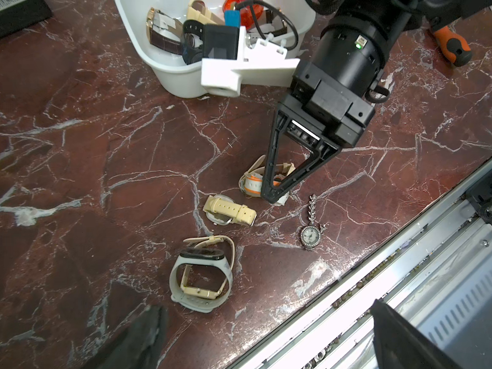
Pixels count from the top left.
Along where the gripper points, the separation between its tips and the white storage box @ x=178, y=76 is 9 inches.
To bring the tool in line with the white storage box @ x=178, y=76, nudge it left.
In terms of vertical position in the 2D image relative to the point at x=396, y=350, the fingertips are further up.
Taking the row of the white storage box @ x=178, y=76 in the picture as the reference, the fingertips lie below it.
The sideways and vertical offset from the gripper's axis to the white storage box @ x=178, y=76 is 4 inches left and 3 inches up.
